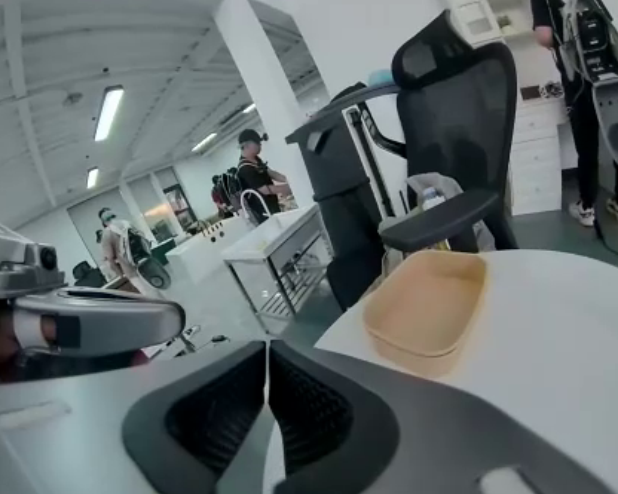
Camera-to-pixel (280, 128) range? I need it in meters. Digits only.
1.534
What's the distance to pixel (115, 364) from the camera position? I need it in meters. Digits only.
0.103
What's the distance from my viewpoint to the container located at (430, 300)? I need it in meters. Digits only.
0.307
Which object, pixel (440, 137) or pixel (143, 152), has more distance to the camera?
pixel (143, 152)
